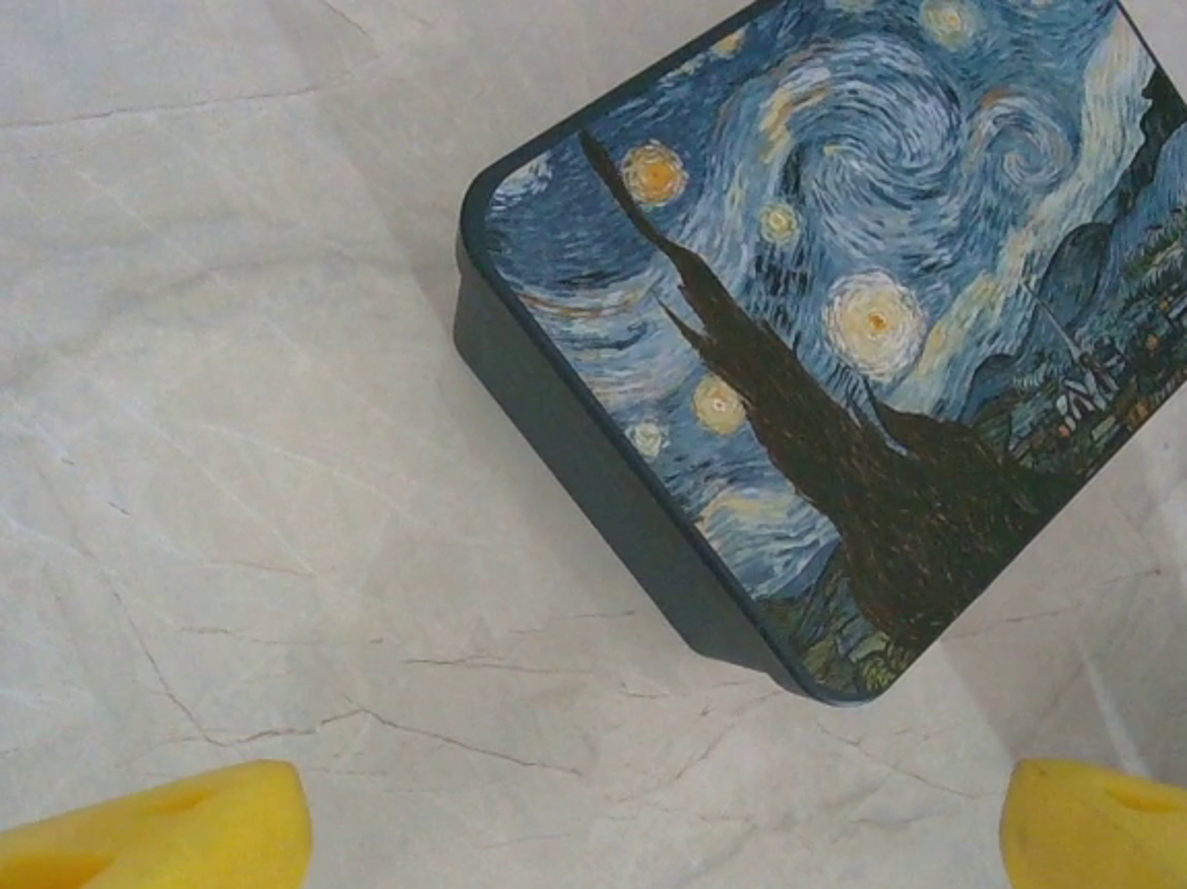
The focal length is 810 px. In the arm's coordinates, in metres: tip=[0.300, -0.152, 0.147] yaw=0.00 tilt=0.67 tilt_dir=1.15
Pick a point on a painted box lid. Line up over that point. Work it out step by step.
Painted box lid: pixel (878, 262)
Going straight down, the gripper lands at: (503, 698)
Error right in the picture ≈ 0.066 m
Error up in the picture ≈ 0.095 m
Picture right, in the arm's axes = (cos(yaw), sin(yaw)) = (cos(0.00), sin(0.00)) = (1.000, 0.000)
Picture up, in the arm's axes = (-sin(yaw), cos(yaw)) = (0.000, 1.000)
Move = error right · picture right + error up · picture up = 0.066 · (1.000, 0.000) + 0.095 · (0.000, 1.000) = (0.066, 0.095) m
New position = tip + move = (0.300, -0.152) + (0.066, 0.095) = (0.366, -0.057) m
Length of the move = √(0.066² + 0.095²) = 0.116 m
Lined up before moving (within 0.02 m)? 0.116 ≥ 0.02, so no
